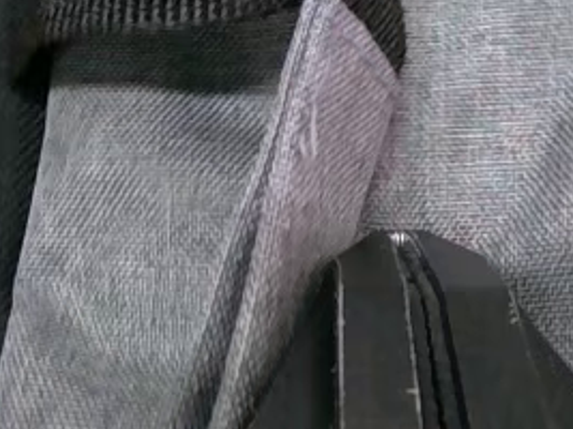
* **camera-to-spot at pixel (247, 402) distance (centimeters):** 8
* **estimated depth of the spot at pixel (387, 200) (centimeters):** 10
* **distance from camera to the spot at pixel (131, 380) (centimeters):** 9
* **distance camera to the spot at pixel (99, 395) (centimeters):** 9
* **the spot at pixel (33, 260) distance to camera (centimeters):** 10
